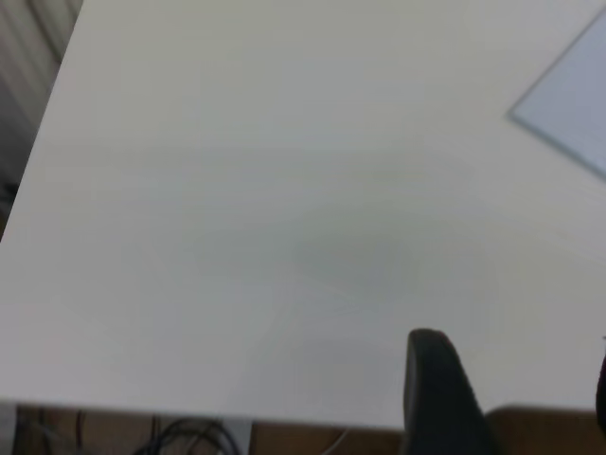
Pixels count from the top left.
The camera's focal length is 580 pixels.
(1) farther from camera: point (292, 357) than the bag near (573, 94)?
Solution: No
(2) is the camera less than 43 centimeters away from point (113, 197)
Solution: No
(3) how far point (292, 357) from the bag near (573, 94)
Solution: Around 0.371 meters
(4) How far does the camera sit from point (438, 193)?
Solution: Around 0.531 meters
